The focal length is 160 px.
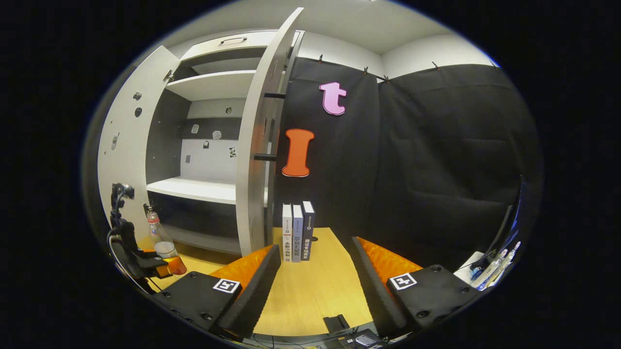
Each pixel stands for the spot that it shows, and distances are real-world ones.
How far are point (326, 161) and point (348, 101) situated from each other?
1.803 feet

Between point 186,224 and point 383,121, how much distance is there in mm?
1467

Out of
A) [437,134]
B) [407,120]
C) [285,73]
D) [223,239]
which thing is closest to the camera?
[285,73]

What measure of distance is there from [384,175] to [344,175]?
0.298 metres

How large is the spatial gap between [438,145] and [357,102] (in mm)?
677

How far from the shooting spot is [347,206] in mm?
1086

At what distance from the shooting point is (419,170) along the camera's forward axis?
79.8 centimetres

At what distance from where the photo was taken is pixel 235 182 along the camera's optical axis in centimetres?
69.2

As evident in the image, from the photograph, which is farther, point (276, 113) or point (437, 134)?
point (437, 134)

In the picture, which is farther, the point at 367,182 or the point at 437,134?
the point at 367,182

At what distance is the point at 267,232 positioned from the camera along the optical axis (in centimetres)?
46.3

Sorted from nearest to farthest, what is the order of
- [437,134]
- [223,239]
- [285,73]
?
[285,73] < [223,239] < [437,134]

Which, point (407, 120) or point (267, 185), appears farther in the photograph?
point (407, 120)

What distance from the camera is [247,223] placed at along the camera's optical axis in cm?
18.0

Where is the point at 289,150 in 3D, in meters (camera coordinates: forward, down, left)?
(0.954, -0.196, 0.131)

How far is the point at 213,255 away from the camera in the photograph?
56.0 cm

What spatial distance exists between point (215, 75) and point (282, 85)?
0.918 ft

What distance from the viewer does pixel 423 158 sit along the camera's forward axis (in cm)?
77.4

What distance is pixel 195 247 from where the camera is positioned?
1.839 ft

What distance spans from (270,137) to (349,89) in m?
0.945

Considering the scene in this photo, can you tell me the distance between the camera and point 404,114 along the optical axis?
0.875 metres

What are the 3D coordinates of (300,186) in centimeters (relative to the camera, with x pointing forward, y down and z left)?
(100.9, 5.9, 6.7)

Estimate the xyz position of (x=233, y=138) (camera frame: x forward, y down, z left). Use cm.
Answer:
(66.8, -22.2, 37.7)
